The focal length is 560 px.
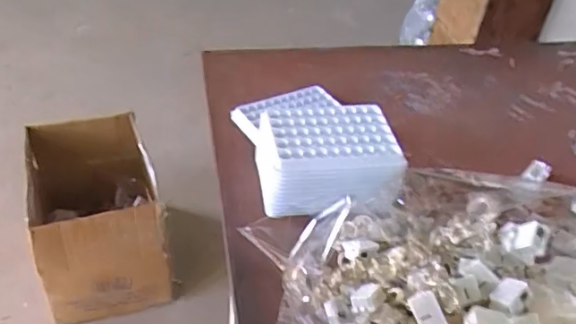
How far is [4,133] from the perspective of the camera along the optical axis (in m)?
1.797

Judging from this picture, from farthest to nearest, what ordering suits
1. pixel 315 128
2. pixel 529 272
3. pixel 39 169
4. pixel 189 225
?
1. pixel 189 225
2. pixel 39 169
3. pixel 315 128
4. pixel 529 272

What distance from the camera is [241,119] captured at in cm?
65.7

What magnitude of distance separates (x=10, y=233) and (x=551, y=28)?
4.984 ft

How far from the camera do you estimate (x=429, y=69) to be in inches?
32.30

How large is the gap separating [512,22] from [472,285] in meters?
1.236

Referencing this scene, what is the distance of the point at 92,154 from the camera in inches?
55.14

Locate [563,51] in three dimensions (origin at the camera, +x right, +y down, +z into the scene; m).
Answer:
(0.437, -0.174, 0.923)

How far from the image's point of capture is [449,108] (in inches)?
30.05

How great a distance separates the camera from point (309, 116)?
1.878 ft

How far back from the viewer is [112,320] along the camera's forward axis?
1.261m

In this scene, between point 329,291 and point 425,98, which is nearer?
point 329,291

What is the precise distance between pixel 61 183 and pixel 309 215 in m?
1.032

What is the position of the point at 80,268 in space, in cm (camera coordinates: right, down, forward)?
(-43.5, 22.2, 113.1)

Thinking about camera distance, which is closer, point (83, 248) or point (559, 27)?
point (83, 248)

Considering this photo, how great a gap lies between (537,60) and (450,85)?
0.594ft

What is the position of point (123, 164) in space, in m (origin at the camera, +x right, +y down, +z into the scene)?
(-0.428, 0.007, 1.423)

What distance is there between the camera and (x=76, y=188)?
138.6cm

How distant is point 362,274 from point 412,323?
62 mm

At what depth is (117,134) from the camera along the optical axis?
1385 mm

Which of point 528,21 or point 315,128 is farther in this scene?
point 528,21

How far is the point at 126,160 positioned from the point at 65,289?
382 millimetres

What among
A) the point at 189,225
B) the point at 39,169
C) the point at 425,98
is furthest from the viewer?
the point at 189,225
